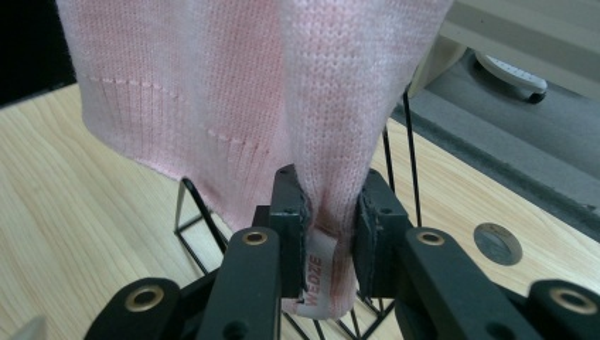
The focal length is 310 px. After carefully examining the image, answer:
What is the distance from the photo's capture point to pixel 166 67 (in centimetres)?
12.7

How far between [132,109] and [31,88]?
1465mm

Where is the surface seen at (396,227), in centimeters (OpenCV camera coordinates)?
(2.4, 1.4, 7.6)

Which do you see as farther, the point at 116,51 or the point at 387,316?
the point at 387,316

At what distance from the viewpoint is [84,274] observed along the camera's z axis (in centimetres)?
27.4

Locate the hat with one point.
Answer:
[212,78]

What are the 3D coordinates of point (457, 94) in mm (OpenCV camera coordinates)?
(773, -372, 1483)

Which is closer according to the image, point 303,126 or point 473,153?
point 303,126

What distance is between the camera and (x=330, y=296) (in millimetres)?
102

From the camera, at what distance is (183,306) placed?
0.060m

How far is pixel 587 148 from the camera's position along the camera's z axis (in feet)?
4.213

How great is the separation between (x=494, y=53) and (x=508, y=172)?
449mm

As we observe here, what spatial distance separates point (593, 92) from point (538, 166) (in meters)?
0.321

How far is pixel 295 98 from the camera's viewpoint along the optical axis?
0.253ft

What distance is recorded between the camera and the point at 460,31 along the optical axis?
1.166 metres

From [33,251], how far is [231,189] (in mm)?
259

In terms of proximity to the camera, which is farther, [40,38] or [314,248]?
[40,38]

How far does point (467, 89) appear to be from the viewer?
151.1 cm
